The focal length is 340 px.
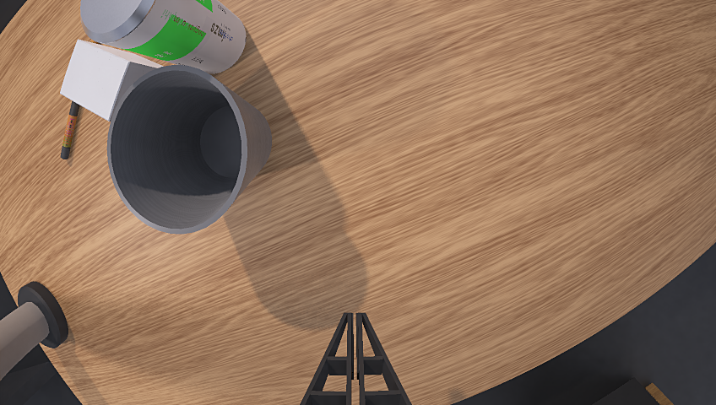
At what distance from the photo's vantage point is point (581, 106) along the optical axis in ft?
0.811

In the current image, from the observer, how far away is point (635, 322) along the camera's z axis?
3.430 ft

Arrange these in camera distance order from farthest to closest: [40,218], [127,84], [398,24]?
[40,218] → [398,24] → [127,84]

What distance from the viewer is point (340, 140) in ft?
0.842

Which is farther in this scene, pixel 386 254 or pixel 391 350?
pixel 391 350

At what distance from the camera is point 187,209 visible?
19.3cm

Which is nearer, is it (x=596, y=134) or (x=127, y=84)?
(x=127, y=84)

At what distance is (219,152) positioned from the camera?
0.255 m

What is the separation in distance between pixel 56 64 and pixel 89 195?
14.7 cm

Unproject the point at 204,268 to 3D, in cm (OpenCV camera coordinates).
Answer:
(-13.6, 5.9, 28.1)

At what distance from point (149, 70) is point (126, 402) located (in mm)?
410

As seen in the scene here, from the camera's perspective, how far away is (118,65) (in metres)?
0.171

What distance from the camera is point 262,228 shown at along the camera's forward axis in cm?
27.2

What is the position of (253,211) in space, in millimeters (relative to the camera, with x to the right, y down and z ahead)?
(-84, 7, 269)

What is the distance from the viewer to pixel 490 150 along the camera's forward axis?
0.843ft

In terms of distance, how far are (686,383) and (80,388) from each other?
262.7 cm

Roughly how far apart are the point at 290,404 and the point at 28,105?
44.1 centimetres

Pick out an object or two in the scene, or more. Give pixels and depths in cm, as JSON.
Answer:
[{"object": "pen", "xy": [70, 127], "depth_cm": 24.5}, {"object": "box", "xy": [102, 76], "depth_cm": 17.2}, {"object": "can", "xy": [168, 30], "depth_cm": 14.0}, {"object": "cup", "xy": [184, 148], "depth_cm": 23.3}]
